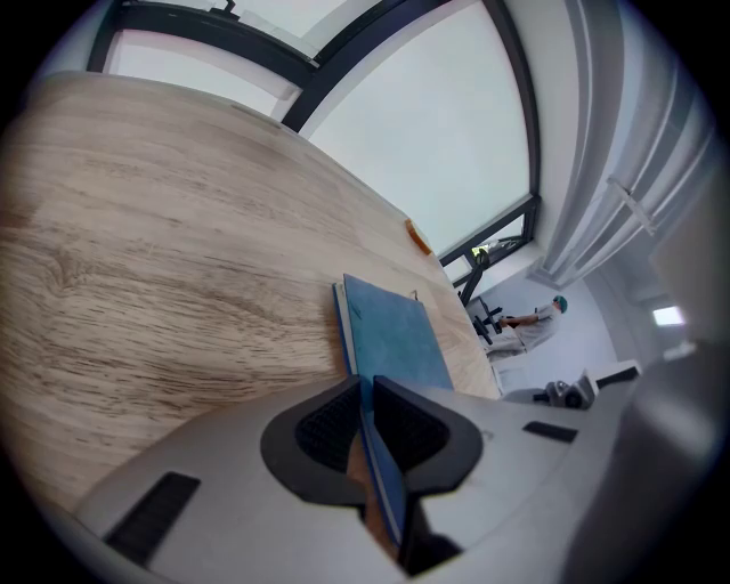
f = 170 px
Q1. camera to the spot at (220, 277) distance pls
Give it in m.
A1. Maybe 0.081m.

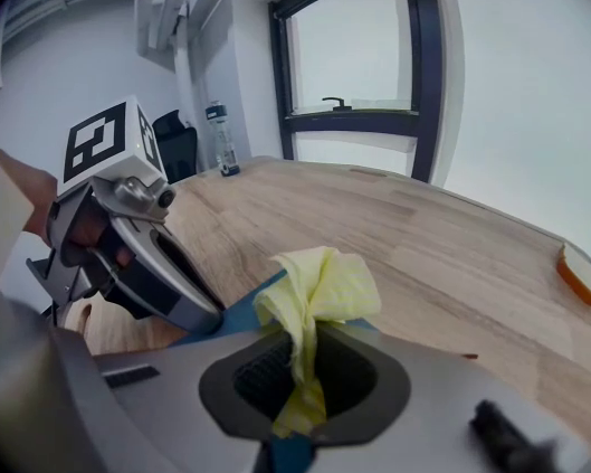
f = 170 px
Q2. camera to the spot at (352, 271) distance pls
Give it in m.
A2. Maybe 0.111m.

